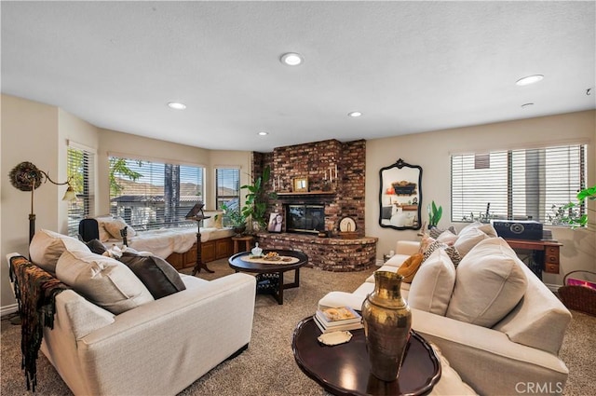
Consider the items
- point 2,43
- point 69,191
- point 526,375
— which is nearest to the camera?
point 526,375

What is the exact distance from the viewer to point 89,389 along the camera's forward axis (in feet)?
3.98

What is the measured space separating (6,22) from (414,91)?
3232 millimetres

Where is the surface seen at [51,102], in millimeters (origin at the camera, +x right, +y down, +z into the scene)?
(-2794, -1088, 2842)

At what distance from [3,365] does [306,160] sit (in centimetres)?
446

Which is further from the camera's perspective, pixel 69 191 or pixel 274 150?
pixel 274 150

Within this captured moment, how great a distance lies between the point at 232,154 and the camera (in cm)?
575

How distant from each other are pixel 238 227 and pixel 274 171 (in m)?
1.43

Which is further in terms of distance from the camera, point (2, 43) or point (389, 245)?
point (389, 245)

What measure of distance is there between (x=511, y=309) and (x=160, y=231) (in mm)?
4963

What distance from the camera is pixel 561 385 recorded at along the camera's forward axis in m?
1.02

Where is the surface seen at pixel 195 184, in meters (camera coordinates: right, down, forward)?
(-2.25, -0.30, 5.47)

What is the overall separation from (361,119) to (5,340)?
4.41 m

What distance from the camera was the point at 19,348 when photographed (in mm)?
2086

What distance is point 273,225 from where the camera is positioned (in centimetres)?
543

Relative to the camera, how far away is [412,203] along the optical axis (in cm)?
436

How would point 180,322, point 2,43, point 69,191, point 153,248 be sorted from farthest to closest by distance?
point 153,248, point 69,191, point 2,43, point 180,322

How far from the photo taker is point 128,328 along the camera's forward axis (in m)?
1.26

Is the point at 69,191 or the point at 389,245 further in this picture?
the point at 389,245

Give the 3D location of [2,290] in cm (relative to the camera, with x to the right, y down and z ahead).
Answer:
(-317, 99, 268)

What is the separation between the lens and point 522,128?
3570 millimetres

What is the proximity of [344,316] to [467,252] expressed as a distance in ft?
4.52

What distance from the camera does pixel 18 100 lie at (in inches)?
107
